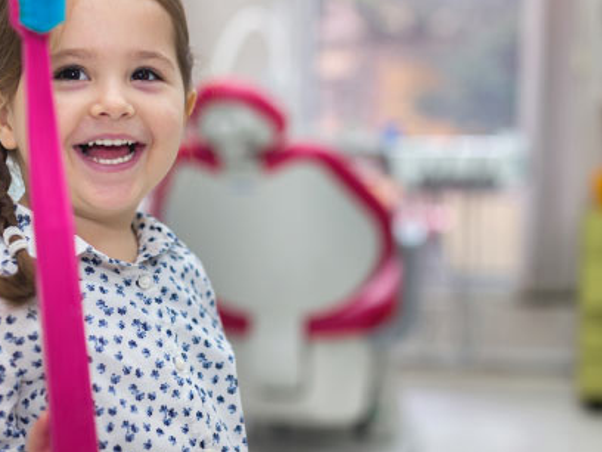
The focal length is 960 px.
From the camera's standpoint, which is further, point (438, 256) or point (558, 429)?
point (438, 256)

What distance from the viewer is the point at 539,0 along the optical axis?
4378 mm

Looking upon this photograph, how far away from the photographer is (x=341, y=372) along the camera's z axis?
2.61 m

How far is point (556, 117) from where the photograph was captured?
446 centimetres

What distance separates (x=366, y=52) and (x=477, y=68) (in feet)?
1.86

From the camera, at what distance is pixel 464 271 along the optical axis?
177 inches

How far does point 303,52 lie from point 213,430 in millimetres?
4246

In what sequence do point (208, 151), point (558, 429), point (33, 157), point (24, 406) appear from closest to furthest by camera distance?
point (33, 157) → point (24, 406) → point (208, 151) → point (558, 429)

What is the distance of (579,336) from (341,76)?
6.24 feet

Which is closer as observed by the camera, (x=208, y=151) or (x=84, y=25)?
(x=84, y=25)

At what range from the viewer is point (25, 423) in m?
0.73

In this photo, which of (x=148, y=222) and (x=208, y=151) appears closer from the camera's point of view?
(x=148, y=222)

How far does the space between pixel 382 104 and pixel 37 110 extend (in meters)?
4.44

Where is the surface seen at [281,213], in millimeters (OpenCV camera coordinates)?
(-53, -33, 2521)

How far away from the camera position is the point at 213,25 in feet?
16.1

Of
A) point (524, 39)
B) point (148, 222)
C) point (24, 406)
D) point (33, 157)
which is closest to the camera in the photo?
point (33, 157)

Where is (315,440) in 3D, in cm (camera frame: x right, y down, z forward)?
(4, 69, 308)

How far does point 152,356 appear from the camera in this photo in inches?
31.1

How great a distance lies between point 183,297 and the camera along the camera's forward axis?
87 centimetres

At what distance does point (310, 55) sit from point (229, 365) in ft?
13.9

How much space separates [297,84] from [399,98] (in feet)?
1.71

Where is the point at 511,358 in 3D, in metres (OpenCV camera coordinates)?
(0.95, 0.60, 4.40)

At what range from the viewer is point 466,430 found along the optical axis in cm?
335
